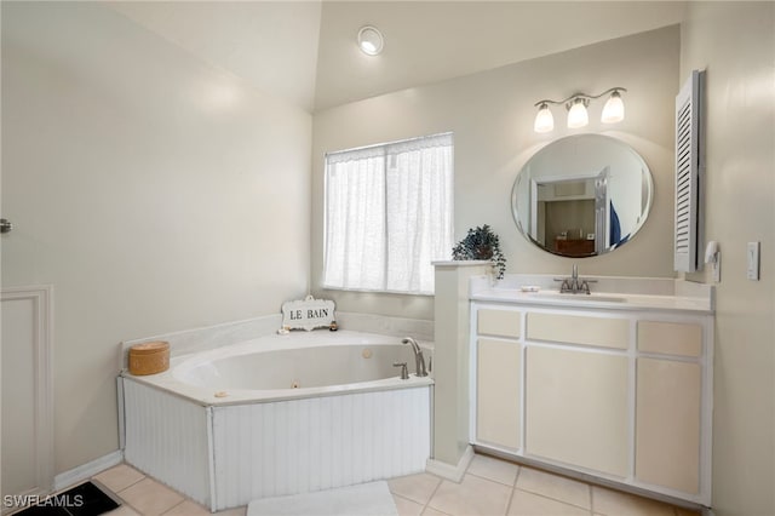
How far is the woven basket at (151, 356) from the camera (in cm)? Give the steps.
Endpoints: (127, 358), (170, 358)
Real size ≈ 24.0 cm
Size in the image = 170 - 127 = 43 px
Focal length ≈ 350 px
Depth = focal length × real size / size in the image = 350 × 24.0 / 43 = 195.3 cm
